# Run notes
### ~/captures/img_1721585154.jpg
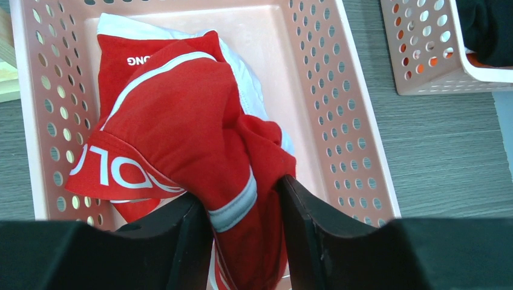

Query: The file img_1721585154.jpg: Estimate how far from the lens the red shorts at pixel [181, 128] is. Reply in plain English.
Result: From the lens, the red shorts at pixel [181, 128] is about 11.2 cm away.
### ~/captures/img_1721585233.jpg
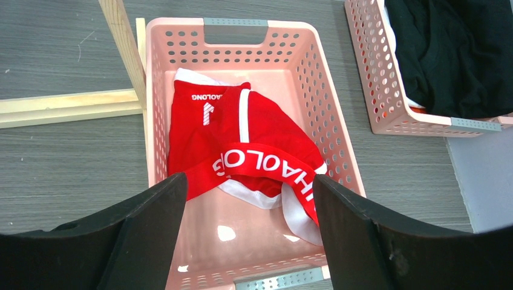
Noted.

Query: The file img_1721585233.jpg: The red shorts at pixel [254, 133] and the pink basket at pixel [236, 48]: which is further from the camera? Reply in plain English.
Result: Looking at the red shorts at pixel [254, 133] and the pink basket at pixel [236, 48], the one further back is the pink basket.
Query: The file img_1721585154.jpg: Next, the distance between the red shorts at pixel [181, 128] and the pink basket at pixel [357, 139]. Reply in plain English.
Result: The vector from the red shorts at pixel [181, 128] to the pink basket at pixel [357, 139] has a length of 13.7 cm.
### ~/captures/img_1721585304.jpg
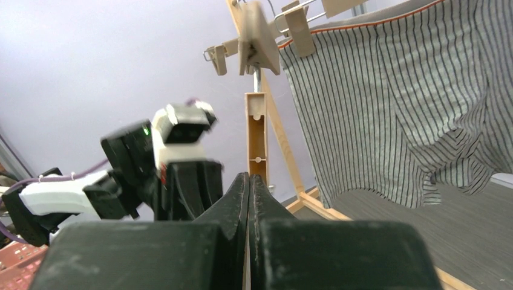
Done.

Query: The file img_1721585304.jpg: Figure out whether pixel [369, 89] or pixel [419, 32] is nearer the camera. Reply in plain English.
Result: Of pixel [419, 32] and pixel [369, 89], the camera is closer to pixel [419, 32].
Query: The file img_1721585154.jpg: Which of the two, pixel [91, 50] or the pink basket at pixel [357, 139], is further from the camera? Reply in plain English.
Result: In terms of distance to the camera, between pixel [91, 50] and the pink basket at pixel [357, 139] the larger belongs to pixel [91, 50].
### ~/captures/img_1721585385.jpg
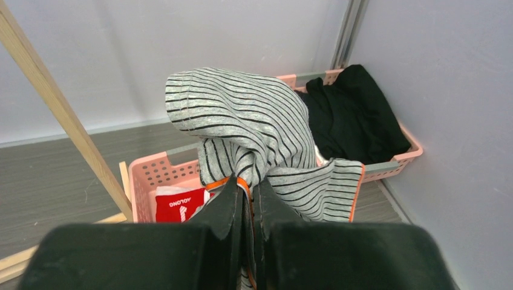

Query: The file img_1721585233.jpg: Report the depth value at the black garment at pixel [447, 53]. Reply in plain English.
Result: The range from the camera to the black garment at pixel [447, 53] is 40.5 cm.
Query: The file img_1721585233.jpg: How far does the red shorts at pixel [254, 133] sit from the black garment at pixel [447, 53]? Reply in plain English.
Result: The distance separating the black garment at pixel [447, 53] and the red shorts at pixel [254, 133] is roughly 35.4 cm.
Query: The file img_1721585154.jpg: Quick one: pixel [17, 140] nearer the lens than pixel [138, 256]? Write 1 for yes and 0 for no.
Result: 0
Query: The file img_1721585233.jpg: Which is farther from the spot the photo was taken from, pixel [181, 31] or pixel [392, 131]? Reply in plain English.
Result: Of pixel [181, 31] and pixel [392, 131], the one farther from the camera is pixel [392, 131].
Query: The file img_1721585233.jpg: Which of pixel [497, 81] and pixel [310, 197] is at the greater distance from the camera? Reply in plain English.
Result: From the camera's viewpoint, the farther of pixel [497, 81] and pixel [310, 197] is pixel [497, 81].
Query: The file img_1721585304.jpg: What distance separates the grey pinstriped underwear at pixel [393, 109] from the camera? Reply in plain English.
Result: The camera is separated from the grey pinstriped underwear at pixel [393, 109] by 29.1 cm.
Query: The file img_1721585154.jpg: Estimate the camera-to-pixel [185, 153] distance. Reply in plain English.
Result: Pixel [185, 153] appears at a camera distance of 10.8 cm.
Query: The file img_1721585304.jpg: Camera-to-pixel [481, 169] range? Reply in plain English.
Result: Along the camera's viewing axis, pixel [481, 169] is 31.3 cm out.
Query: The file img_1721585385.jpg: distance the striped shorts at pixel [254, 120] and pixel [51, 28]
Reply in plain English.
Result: The actual distance between the striped shorts at pixel [254, 120] and pixel [51, 28] is close to 51.9 cm.
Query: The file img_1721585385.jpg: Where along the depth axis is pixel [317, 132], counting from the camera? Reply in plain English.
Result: Pixel [317, 132] is at a depth of 53.0 cm.
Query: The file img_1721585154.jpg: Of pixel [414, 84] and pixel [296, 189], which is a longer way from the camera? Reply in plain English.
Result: Comparing pixel [414, 84] with pixel [296, 189], the object at greater depth is pixel [414, 84].
